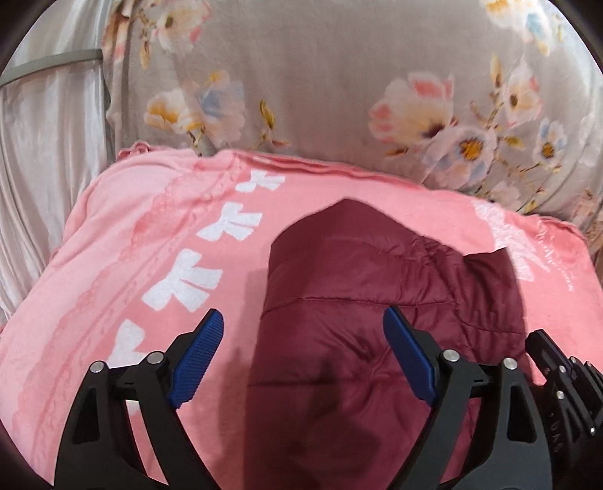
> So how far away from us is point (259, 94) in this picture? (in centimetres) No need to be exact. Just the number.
42
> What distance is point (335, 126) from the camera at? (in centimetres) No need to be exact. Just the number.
44
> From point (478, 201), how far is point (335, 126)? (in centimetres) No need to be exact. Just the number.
43
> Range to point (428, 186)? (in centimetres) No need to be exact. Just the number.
52
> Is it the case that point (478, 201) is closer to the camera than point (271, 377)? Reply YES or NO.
NO
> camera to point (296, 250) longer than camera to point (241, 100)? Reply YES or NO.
NO
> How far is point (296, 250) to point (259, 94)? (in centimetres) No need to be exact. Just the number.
39
